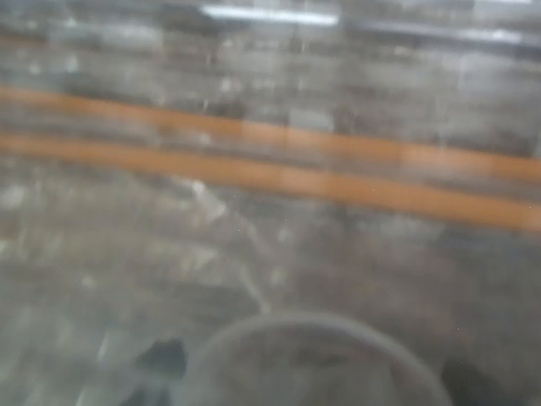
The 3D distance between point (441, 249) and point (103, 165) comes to 20cm.
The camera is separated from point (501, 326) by 16cm.
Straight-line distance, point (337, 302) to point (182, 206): 10cm.
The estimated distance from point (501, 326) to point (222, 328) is 13cm.
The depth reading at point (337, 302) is 18cm.
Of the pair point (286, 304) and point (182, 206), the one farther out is point (182, 206).
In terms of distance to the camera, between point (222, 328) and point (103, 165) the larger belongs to point (103, 165).
